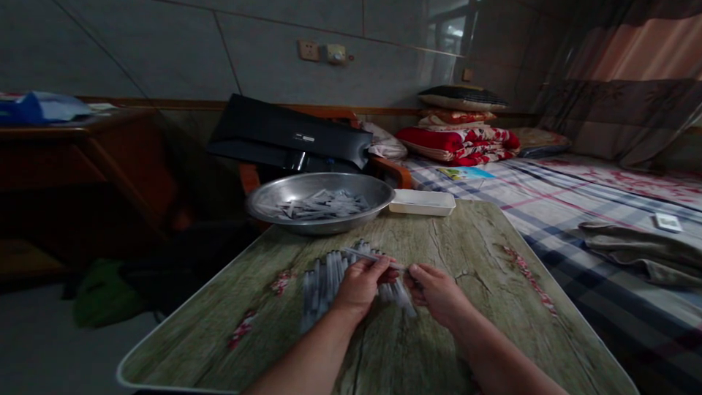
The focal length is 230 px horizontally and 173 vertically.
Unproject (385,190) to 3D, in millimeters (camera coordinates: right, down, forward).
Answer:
(112, -29, 708)

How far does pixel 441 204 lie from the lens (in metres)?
0.714

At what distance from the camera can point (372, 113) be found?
1425 millimetres

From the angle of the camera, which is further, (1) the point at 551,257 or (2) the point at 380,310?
(1) the point at 551,257

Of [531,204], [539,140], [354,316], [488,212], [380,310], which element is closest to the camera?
[354,316]

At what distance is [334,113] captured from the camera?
4.316 ft

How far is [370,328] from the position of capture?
0.350m

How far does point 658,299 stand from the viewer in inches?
13.59

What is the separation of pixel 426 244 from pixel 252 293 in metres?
0.371

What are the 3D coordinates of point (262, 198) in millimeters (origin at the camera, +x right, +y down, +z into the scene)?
(-225, 4, 682)

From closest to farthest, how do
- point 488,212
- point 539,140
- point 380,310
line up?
point 380,310, point 488,212, point 539,140

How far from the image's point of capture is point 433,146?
1190 mm

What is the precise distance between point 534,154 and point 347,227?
1.651m

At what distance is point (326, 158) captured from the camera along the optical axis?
1151 millimetres

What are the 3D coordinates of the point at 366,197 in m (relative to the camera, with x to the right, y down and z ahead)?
(0.054, -0.001, 0.747)

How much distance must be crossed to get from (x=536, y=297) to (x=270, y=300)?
48.6 cm

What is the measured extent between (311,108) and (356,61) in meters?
0.399

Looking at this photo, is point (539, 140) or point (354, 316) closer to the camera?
point (354, 316)

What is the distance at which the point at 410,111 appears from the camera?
1534 millimetres

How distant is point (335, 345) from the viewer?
0.292 meters

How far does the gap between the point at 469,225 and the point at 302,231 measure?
461 mm

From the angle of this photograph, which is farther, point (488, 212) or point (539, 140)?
point (539, 140)

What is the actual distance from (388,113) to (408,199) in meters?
1.027
